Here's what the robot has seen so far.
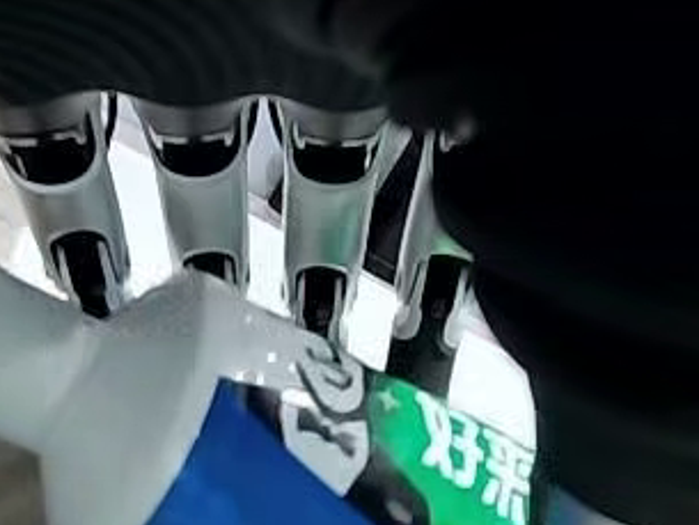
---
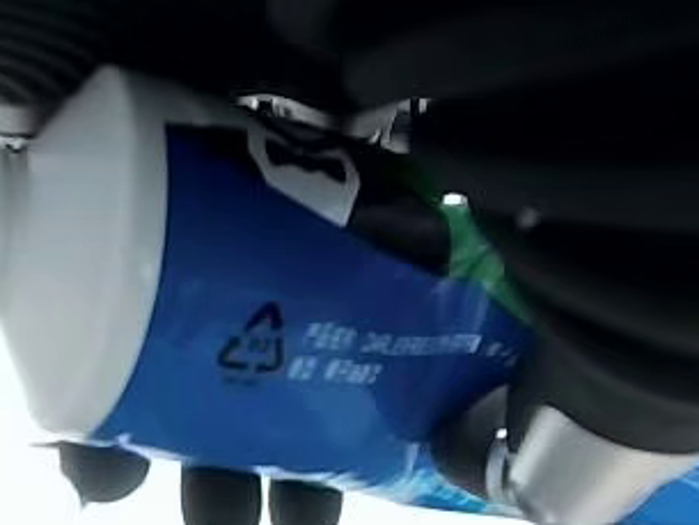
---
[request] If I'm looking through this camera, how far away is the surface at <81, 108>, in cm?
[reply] 9 cm.
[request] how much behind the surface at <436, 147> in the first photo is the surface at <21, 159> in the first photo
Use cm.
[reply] 5 cm.
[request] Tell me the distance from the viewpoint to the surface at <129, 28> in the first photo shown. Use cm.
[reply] 8 cm.
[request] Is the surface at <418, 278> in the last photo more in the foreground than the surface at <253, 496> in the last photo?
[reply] Yes.
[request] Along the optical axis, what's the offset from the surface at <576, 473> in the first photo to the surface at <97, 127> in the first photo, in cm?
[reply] 5 cm.
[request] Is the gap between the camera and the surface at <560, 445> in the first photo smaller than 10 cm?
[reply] Yes.
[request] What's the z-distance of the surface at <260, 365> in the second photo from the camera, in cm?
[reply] 9 cm.
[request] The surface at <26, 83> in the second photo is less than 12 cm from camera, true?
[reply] Yes.
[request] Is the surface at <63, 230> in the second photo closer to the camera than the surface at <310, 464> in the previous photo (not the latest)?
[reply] Yes.
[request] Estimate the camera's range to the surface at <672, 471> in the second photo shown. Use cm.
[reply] 9 cm.
